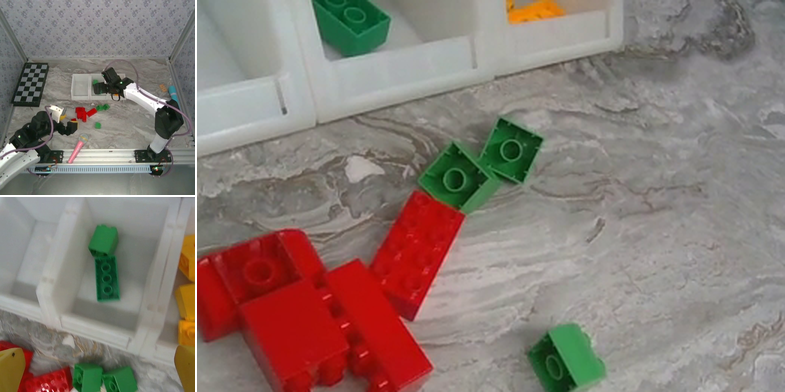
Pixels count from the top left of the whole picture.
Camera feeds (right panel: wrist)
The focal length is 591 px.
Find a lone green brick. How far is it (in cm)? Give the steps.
Position in the image: (563, 359)
Endpoints: (550, 330), (580, 388)
Apparent span = √((580 − 550)² + (388 − 330)²) = 65 px
Real span ≈ 3.2 cm
Depth = focal length × real span ÷ apparent span = 591 × 3.2 ÷ 65 = 29.1 cm
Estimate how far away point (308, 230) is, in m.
0.308
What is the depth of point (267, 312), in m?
0.248
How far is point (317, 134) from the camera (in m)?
0.338
